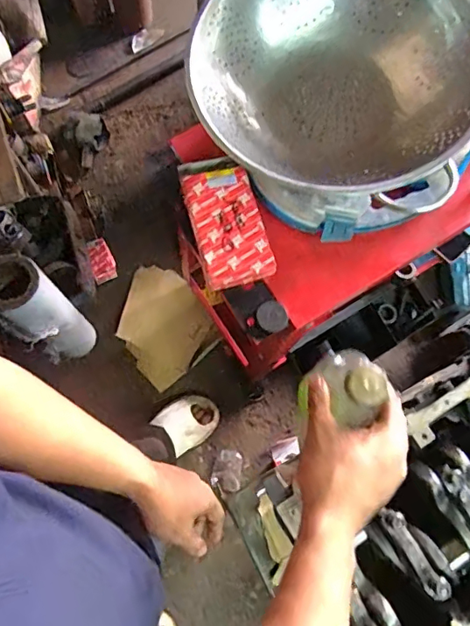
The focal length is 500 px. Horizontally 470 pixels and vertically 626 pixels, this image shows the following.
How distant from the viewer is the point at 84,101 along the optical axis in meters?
1.58

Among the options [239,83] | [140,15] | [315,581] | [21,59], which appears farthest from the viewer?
[140,15]

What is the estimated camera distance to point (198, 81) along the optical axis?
0.60m

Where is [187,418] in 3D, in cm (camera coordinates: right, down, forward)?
(-11.9, 26.1, 128.1)

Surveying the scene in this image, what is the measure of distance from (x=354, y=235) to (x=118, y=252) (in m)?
0.93

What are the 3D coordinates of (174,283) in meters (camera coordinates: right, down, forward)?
(-0.169, -0.084, 1.396)

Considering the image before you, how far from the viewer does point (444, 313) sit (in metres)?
1.41

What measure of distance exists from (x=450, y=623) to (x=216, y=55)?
78.6 cm

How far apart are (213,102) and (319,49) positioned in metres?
0.19

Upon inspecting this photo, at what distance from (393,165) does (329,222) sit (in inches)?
4.12

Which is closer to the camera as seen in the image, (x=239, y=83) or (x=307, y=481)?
(x=307, y=481)

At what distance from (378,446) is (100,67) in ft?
5.23

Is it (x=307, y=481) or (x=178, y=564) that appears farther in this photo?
(x=178, y=564)

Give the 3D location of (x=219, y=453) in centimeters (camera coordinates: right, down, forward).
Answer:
(-4.2, 35.8, 132.3)

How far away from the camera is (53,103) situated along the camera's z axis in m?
1.57

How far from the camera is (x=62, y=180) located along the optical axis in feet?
4.88

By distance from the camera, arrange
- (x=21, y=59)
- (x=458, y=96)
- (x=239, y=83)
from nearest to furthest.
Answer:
(x=458, y=96) → (x=239, y=83) → (x=21, y=59)

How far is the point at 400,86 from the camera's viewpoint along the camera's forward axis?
0.65 m

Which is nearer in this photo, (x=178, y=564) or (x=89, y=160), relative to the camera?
(x=178, y=564)

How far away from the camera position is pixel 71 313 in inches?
43.07

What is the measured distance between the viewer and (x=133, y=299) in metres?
1.41

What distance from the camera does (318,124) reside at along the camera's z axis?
2.214ft

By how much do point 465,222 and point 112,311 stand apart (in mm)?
1010
